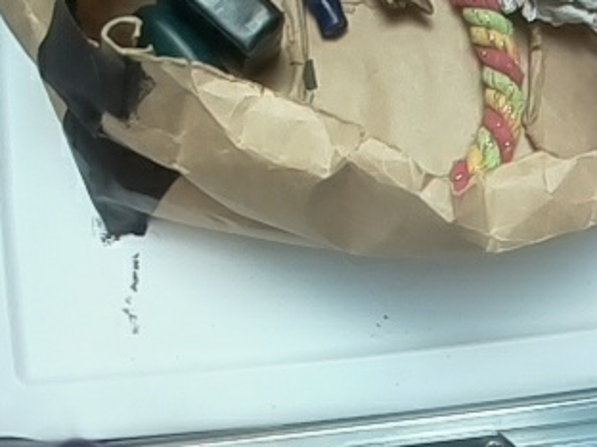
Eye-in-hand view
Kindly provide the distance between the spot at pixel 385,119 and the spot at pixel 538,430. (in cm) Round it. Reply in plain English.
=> Straight-line distance, the spot at pixel 385,119 to the spot at pixel 538,430: 16cm.
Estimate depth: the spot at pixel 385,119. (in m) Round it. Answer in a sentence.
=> From where the picture was taken, the spot at pixel 385,119 is about 0.29m away.
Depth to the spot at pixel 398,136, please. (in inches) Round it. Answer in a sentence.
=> The range from the camera to the spot at pixel 398,136 is 11in.
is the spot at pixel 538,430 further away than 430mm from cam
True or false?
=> false
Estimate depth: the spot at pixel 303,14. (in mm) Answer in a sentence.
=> The spot at pixel 303,14 lies at roughly 294mm from the camera.
